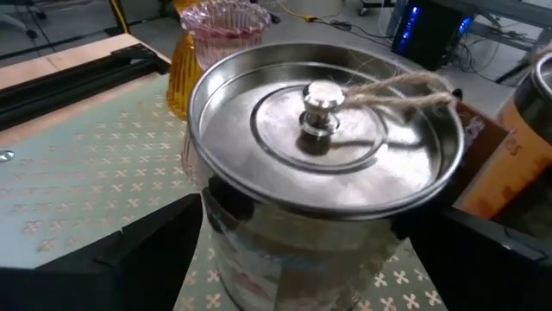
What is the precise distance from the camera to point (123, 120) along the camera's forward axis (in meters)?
0.200

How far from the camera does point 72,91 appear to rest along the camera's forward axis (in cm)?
44.3

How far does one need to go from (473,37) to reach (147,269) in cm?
328.6

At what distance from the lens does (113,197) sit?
15.4 cm

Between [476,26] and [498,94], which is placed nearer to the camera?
[498,94]

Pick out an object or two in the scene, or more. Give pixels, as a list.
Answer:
- silver holder (323,164)

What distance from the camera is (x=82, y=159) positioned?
17.2 centimetres

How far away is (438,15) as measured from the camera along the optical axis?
84.62 inches

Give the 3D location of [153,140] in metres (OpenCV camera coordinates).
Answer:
(-0.087, -0.011, 0.188)

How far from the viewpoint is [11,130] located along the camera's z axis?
39.3 centimetres

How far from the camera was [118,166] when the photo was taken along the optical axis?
0.170m

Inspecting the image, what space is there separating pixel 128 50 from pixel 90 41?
2364 mm

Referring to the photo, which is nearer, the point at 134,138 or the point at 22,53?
the point at 134,138

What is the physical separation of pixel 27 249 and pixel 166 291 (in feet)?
0.335

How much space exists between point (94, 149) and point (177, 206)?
0.125 meters

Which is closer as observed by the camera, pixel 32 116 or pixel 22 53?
pixel 32 116

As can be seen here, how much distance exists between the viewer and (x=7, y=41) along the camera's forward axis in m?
2.199

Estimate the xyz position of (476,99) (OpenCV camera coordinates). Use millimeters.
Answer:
(1448, -423, 2063)
